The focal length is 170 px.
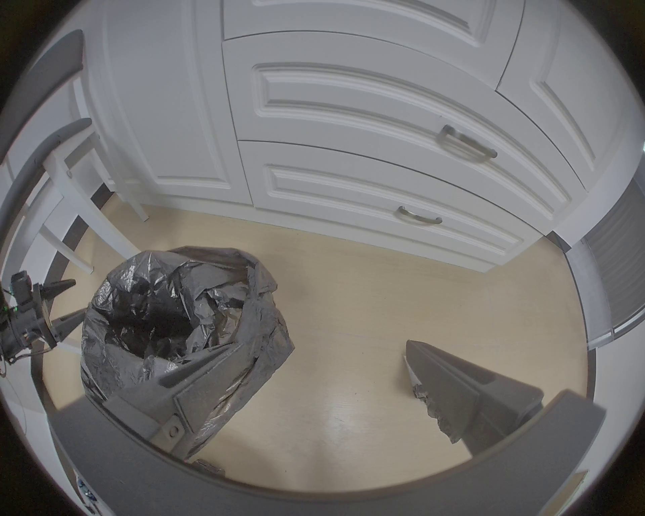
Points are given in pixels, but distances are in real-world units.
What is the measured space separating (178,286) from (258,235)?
33.8 centimetres

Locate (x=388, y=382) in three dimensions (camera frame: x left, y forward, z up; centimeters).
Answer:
(-14.7, 32.3, -27.6)

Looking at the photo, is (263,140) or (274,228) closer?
(263,140)

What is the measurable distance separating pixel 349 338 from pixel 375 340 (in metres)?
0.06

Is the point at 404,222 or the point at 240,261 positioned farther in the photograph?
the point at 404,222

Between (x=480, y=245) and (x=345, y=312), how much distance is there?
1.374ft

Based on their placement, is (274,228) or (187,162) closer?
(187,162)

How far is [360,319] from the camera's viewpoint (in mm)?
395

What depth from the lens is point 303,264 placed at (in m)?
0.46

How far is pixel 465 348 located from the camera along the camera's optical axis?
365 millimetres

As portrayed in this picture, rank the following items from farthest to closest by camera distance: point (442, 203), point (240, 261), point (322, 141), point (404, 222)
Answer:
1. point (404, 222)
2. point (442, 203)
3. point (322, 141)
4. point (240, 261)

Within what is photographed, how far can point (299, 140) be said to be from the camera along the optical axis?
268 mm

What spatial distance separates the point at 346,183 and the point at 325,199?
2.59 inches

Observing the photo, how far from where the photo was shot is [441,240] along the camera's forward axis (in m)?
0.40

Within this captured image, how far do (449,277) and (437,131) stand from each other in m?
0.44

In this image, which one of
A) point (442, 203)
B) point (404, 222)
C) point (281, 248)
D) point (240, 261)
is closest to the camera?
point (240, 261)

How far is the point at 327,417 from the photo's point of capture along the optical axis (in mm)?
280

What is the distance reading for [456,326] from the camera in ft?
1.30

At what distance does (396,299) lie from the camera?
16.85 inches

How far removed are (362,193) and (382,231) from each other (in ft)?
0.42

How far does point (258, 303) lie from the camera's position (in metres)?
0.14

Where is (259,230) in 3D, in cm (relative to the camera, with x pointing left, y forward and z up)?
(18.4, 49.7, 8.1)

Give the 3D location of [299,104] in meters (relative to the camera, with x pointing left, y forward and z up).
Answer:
(0.034, 0.213, 0.235)
